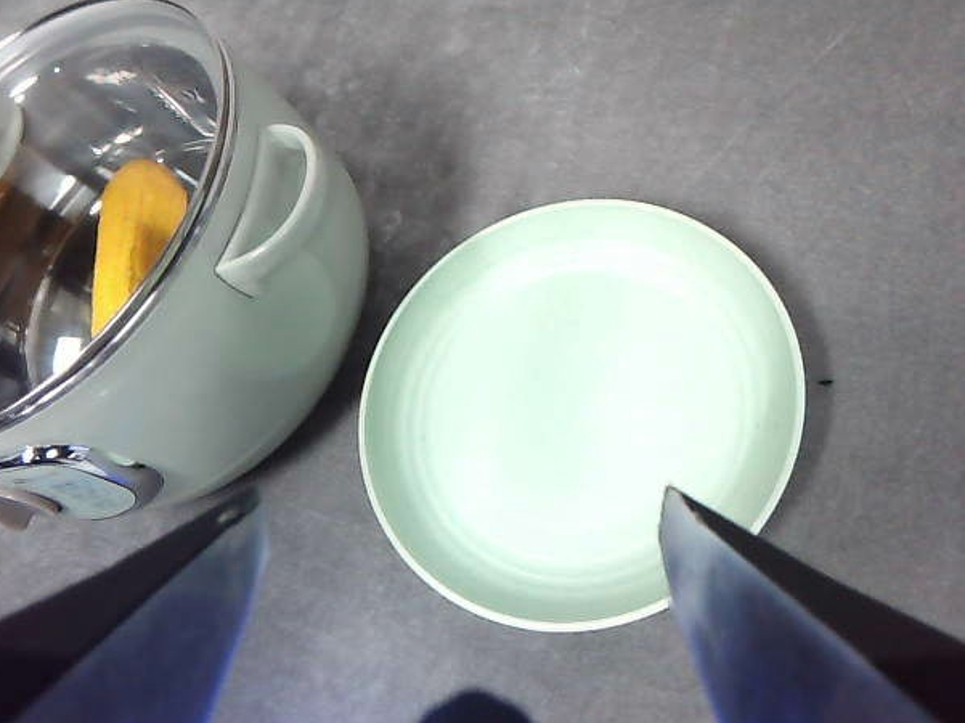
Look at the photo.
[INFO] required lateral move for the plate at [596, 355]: Right
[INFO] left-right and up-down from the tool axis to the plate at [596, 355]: 6.4 cm to the right / 4.8 cm down
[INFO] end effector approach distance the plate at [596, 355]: 20.7 cm
